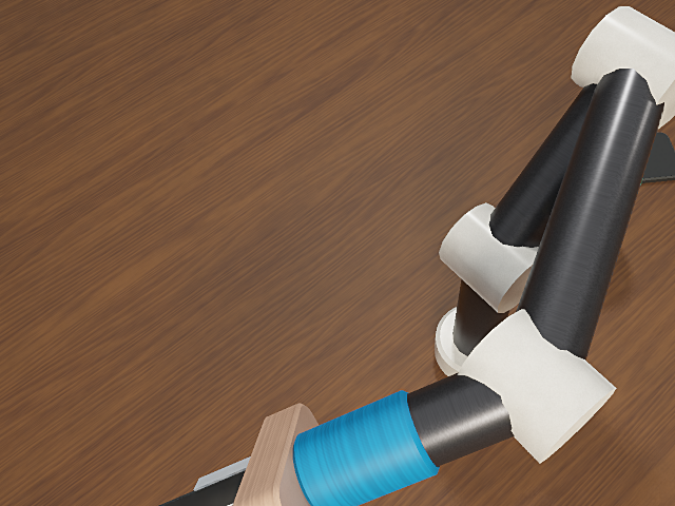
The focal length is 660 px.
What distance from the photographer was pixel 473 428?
14.45 inches

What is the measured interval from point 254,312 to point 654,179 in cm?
48.0

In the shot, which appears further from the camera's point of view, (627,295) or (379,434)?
(627,295)

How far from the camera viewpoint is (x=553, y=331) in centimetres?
36.9

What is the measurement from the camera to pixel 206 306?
2.374ft

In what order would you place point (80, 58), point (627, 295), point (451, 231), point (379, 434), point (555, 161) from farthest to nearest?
1. point (80, 58)
2. point (627, 295)
3. point (451, 231)
4. point (555, 161)
5. point (379, 434)

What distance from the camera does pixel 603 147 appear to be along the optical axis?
0.409m

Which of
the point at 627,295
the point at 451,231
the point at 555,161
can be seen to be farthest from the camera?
the point at 627,295

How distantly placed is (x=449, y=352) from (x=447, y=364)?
1.1 centimetres

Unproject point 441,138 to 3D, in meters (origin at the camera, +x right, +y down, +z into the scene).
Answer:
(0.130, -0.143, 0.827)

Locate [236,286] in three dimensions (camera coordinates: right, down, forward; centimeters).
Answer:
(-11.2, 3.7, 73.4)

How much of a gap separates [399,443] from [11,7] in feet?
3.254

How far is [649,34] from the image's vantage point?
0.427 metres

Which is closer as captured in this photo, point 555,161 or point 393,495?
point 555,161

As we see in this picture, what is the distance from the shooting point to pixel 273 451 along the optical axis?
398mm

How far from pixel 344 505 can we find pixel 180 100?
65.9cm

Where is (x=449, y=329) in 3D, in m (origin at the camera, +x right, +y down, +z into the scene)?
(0.110, 0.075, 0.649)

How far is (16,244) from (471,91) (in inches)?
23.58

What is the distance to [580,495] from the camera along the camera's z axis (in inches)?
23.25

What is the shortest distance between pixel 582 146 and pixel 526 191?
66 millimetres

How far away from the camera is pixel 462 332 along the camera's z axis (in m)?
0.602

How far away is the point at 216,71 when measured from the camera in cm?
92.4
